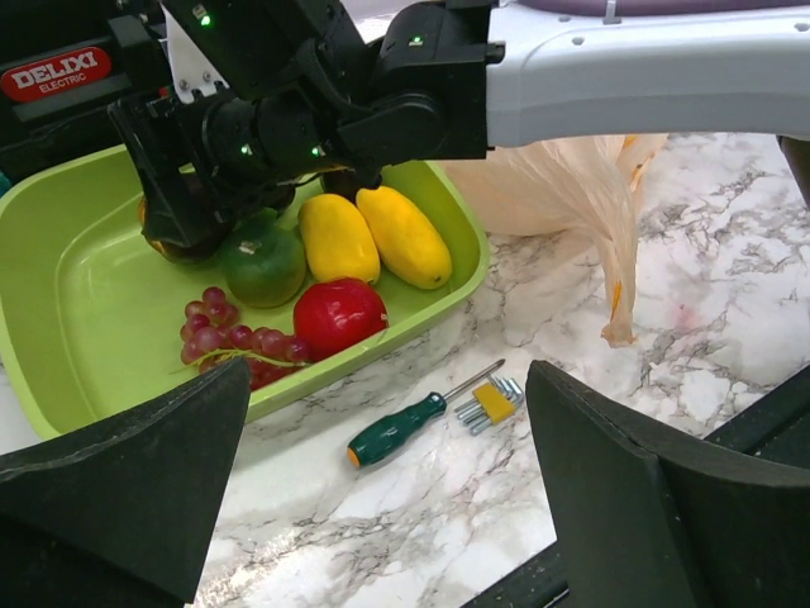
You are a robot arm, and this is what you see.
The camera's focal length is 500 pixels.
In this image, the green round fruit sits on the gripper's left.
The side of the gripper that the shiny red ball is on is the left.
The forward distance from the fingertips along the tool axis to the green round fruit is 21.2 cm.
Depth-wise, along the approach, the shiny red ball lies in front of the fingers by 15.5 cm.
